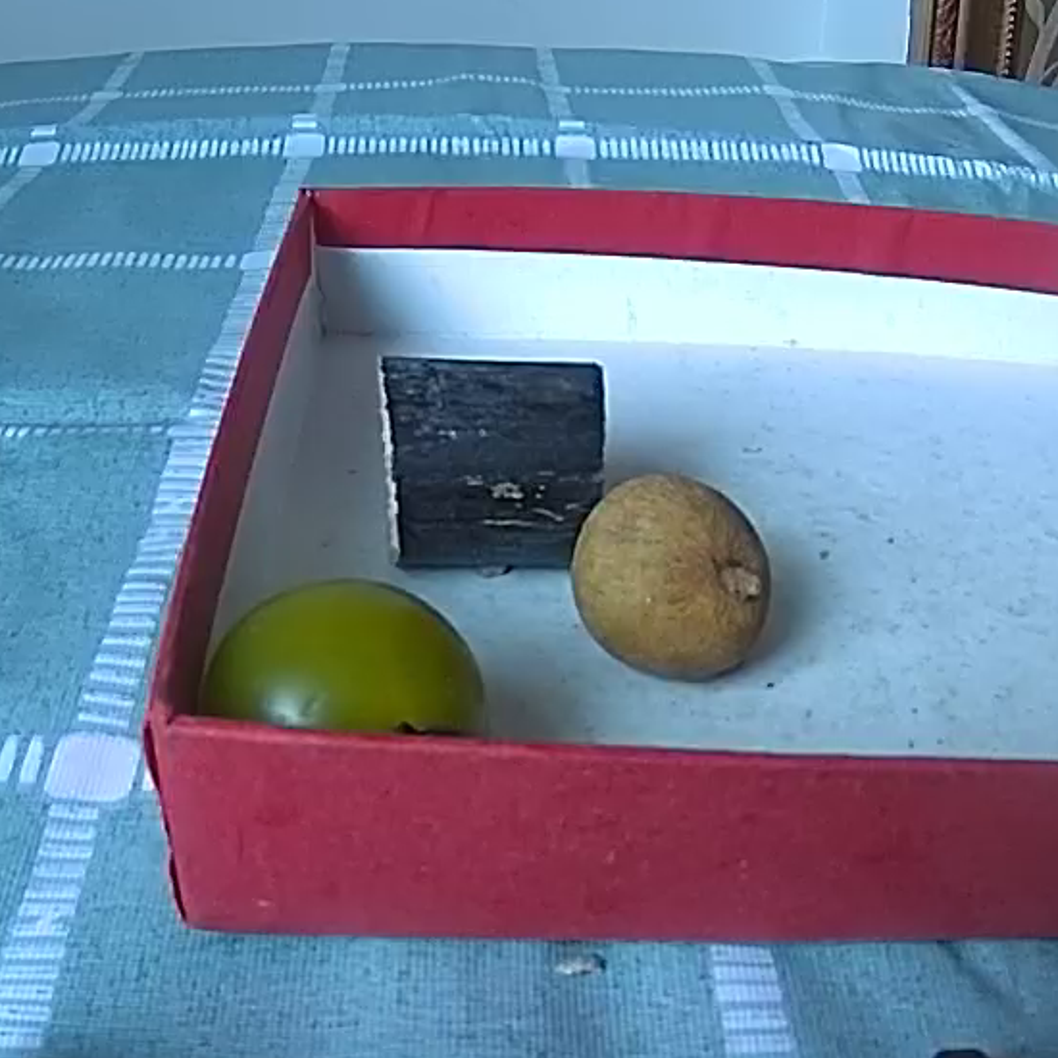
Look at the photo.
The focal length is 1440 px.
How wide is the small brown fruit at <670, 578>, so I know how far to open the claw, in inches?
1.1 inches.
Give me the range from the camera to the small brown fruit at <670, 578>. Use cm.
20.1 centimetres.
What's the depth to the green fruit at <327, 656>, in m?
0.168 metres.
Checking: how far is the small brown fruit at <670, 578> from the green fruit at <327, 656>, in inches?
2.3 inches.
